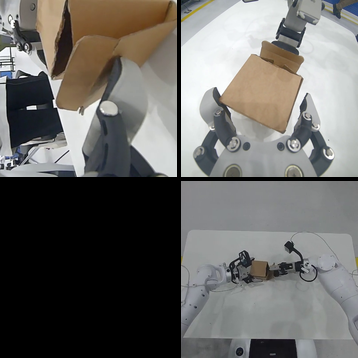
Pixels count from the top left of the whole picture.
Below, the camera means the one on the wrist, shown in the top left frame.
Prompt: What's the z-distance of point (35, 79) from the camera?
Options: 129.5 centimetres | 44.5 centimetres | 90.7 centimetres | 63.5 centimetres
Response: 90.7 centimetres

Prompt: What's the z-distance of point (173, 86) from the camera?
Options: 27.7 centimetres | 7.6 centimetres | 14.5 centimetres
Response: 14.5 centimetres

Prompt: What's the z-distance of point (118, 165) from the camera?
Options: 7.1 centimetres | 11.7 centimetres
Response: 7.1 centimetres

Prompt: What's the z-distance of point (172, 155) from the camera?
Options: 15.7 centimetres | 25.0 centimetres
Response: 15.7 centimetres

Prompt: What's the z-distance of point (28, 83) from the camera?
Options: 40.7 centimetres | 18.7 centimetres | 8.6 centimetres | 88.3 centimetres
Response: 88.3 centimetres

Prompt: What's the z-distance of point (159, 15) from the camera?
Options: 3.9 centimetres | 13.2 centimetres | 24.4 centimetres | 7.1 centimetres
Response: 13.2 centimetres

